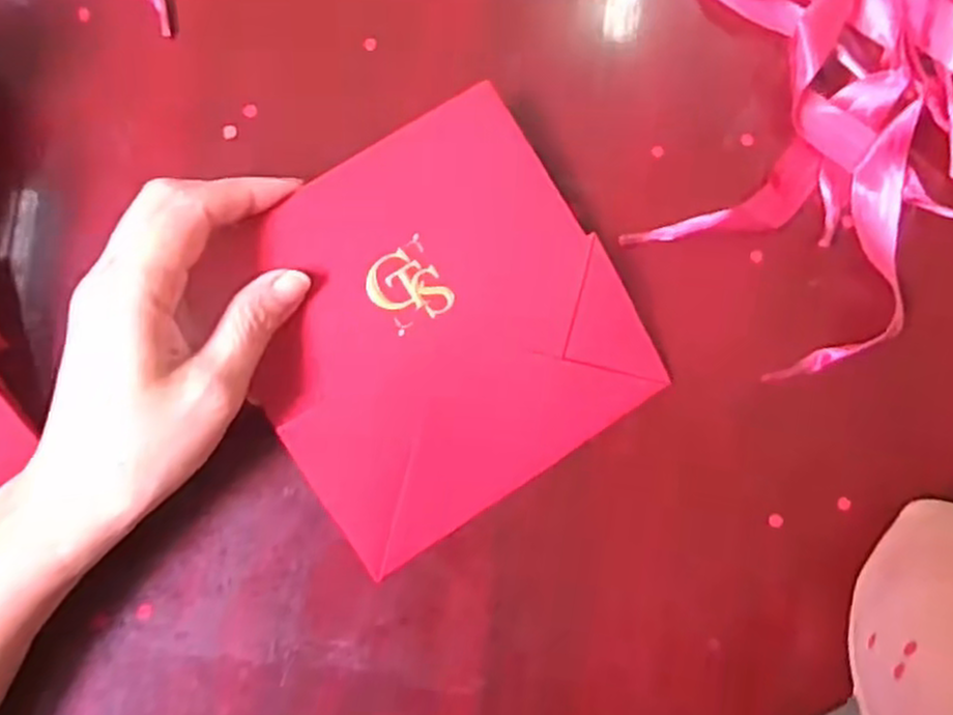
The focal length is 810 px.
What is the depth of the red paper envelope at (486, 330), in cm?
30.8
